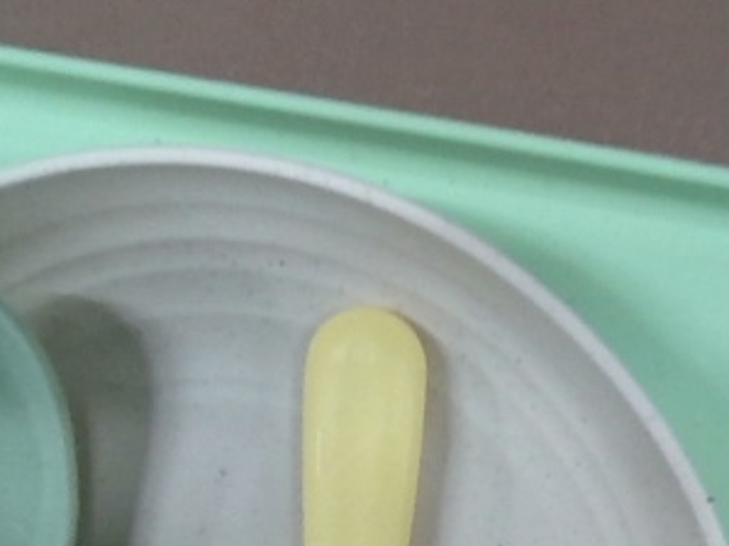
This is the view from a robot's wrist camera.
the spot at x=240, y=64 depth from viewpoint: 19 centimetres
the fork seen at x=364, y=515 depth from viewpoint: 17 centimetres
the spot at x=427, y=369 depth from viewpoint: 17 centimetres
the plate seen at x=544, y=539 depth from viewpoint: 17 centimetres
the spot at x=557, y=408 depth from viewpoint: 17 centimetres
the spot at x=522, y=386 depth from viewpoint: 17 centimetres
